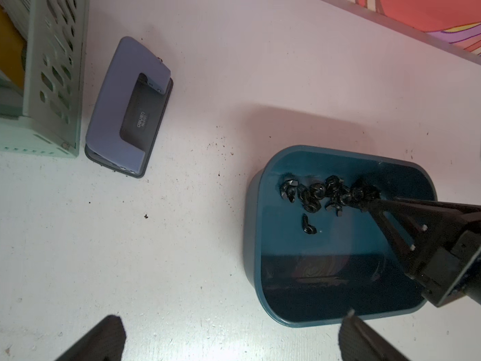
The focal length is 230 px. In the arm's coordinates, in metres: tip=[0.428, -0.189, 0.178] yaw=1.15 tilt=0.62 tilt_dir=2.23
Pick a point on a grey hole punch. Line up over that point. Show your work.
Grey hole punch: pixel (128, 150)
Where the gripper would land: (182, 260)
Error right in the picture ≈ -0.053 m
Error up in the picture ≈ 0.100 m
Picture right, in the arm's axes = (cos(yaw), sin(yaw)) = (cos(1.15), sin(1.15)) = (0.408, 0.913)
Picture up, in the arm's axes = (-sin(yaw), cos(yaw)) = (-0.913, 0.408)
Move = error right × picture right + error up × picture up = -0.053 × (0.408, 0.913) + 0.100 × (-0.913, 0.408) = (-0.113, -0.008) m
New position = tip + move = (0.428, -0.189) + (-0.113, -0.008) = (0.315, -0.197) m
Length of the move = √((-0.113)² + (-0.008)²) = 0.113 m
Lined up to begin with (within 0.02 m)? 0.113 ≥ 0.02, so no
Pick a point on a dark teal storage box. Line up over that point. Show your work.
Dark teal storage box: pixel (315, 276)
Where the gripper would land: (182, 260)
Error right in the picture ≈ 0.172 m
Error up in the picture ≈ -0.028 m
Picture right, in the arm's axes = (cos(yaw), sin(yaw)) = (cos(1.15), sin(1.15)) = (0.408, 0.913)
Picture up, in the arm's axes = (-sin(yaw), cos(yaw)) = (-0.913, 0.408)
Move = error right × picture right + error up × picture up = 0.172 × (0.408, 0.913) + (-0.028) × (-0.913, 0.408) = (0.096, 0.146) m
New position = tip + move = (0.428, -0.189) + (0.096, 0.146) = (0.524, -0.043) m
Length of the move = √(0.096² + 0.146²) = 0.175 m
Lined up to begin with (within 0.02 m)? 0.175 ≥ 0.02, so no
